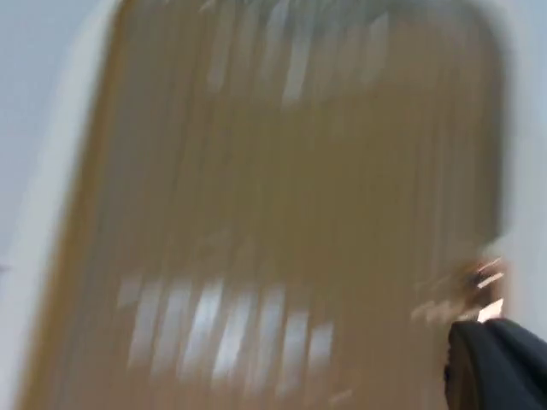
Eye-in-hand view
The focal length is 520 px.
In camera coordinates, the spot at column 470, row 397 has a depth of 103 millimetres.
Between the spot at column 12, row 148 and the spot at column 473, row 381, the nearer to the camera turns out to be the spot at column 473, row 381.
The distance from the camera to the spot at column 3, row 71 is 350 millimetres.
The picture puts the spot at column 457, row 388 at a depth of 114 millimetres.
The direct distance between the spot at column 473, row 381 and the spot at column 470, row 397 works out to 7 millimetres.
